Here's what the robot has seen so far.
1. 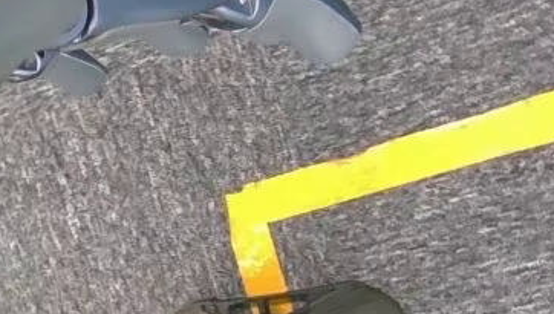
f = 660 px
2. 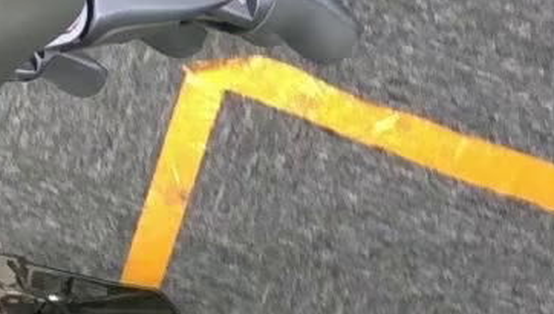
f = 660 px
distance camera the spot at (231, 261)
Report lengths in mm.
around 562 millimetres

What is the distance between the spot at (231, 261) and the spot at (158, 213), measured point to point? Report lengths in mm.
around 75 millimetres

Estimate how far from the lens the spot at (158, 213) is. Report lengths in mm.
around 558 millimetres

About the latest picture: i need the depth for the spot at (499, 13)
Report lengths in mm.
around 537 millimetres

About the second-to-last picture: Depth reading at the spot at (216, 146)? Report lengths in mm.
around 546 millimetres

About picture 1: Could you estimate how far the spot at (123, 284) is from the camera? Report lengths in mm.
around 575 millimetres

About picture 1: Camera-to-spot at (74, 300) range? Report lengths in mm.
around 584 millimetres

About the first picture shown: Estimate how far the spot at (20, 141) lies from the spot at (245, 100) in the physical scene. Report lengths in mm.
around 211 millimetres

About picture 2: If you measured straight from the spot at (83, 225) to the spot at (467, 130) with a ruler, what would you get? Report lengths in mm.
around 328 millimetres

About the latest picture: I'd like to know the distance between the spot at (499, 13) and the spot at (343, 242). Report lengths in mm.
around 214 millimetres

